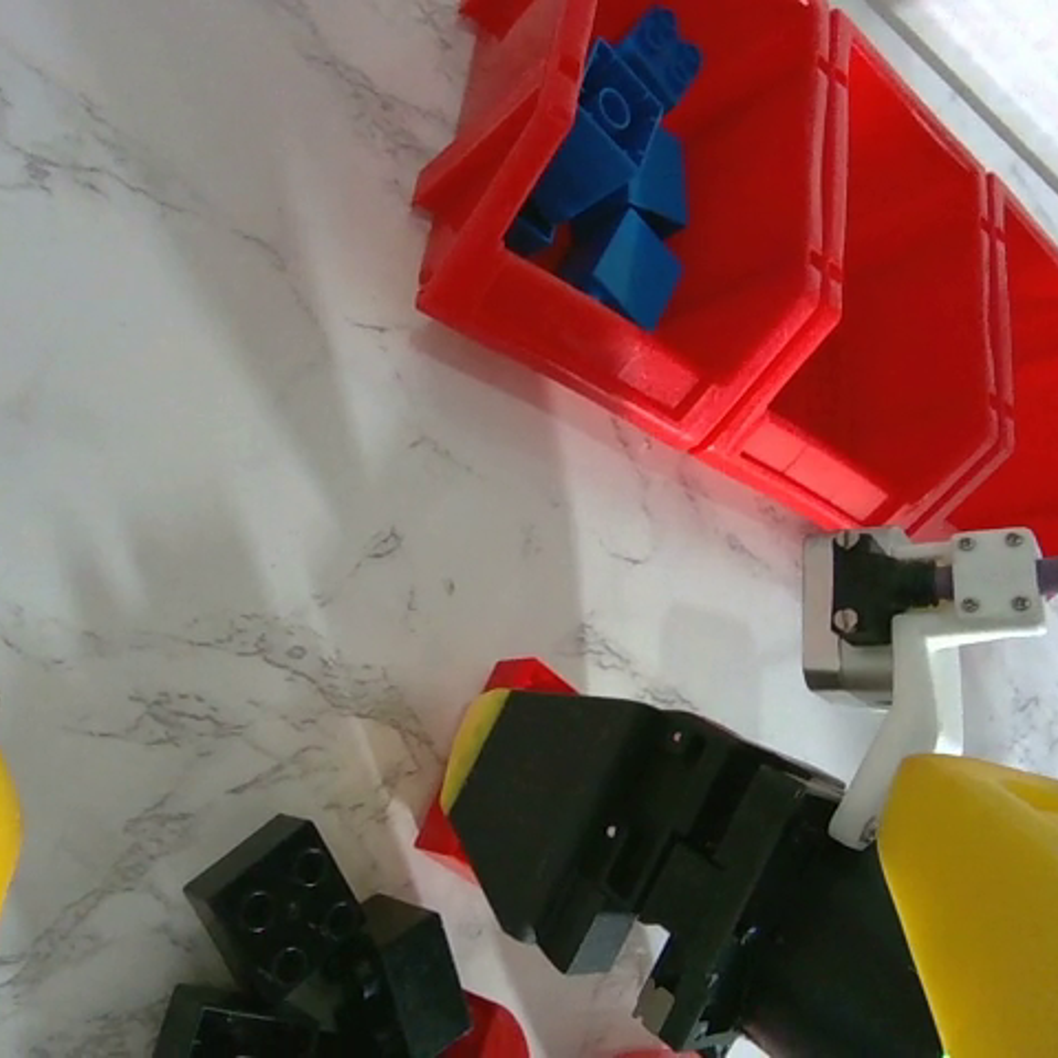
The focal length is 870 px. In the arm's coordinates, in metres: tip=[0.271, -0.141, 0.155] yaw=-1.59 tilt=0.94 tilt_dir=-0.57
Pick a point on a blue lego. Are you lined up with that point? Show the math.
Blue lego: at (622, 263)
Where the gripper would land if it went straight down: (103, 757)
Gap right in the picture ≈ 0.149 m
Gap up in the picture ≈ 0.169 m
Picture right, in the arm's axes = (cos(yaw), sin(yaw)) = (cos(-1.59), sin(-1.59)) = (-0.019, -1.000)
Picture up, in the arm's axes = (-sin(yaw), cos(yaw)) = (1.000, -0.019)
Move = gap right × picture right + gap up × picture up = 0.149 × (-0.019, -1.000) + 0.169 × (1.000, -0.019) = (0.166, -0.152) m
New position = tip + move = (0.271, -0.141) + (0.166, -0.152) = (0.437, -0.293) m
Distance to move = √(0.166² + (-0.152)²) = 0.225 m
Lined up (within 0.02 m)? 0.225 ≥ 0.02, so no
